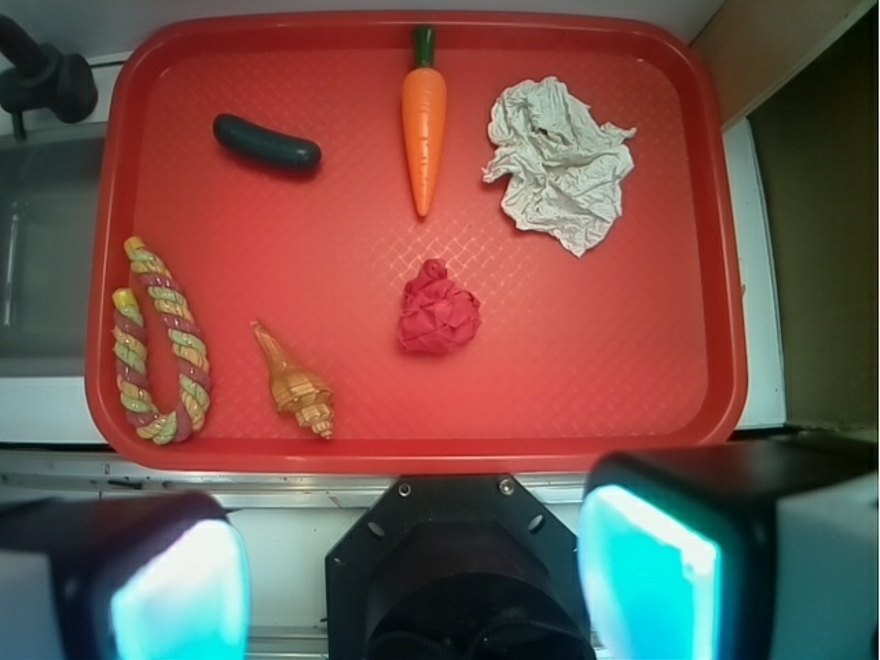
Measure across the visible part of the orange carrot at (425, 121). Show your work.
True size: about 2.6 cm
Edge pixels: (402, 121), (444, 121)
Apparent size = 444 - 402 = 42 px
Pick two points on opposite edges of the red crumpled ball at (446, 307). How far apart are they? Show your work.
True size: about 4.2 cm
Edge pixels: (402, 307), (479, 307)
Apparent size = 479 - 402 = 77 px
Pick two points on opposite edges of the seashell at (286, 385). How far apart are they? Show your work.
True size: about 2.4 cm
Edge pixels: (273, 400), (303, 367)
Apparent size = sqrt((303 - 273)^2 + (400 - 367)^2) = 45 px
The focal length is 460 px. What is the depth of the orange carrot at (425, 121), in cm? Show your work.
Depth = focal length * true size / apparent size = 460 * 2.6 / 42 = 28.5 cm
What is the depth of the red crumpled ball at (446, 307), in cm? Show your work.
Depth = focal length * true size / apparent size = 460 * 4.2 / 77 = 25.1 cm
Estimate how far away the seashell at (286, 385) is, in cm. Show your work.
Depth = focal length * true size / apparent size = 460 * 2.4 / 45 = 24.5 cm
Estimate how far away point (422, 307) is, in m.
0.241
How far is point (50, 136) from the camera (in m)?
0.287
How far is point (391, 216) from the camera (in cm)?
28.0
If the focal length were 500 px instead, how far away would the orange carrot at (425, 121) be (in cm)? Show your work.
Depth = focal length * true size / apparent size = 500 * 2.6 / 42 = 31.0 cm
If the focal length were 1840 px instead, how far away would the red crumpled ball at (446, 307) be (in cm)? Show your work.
Depth = focal length * true size / apparent size = 1840 * 4.2 / 77 = 100.4 cm
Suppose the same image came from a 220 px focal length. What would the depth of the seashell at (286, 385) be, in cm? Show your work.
Depth = focal length * true size / apparent size = 220 * 2.4 / 45 = 11.7 cm
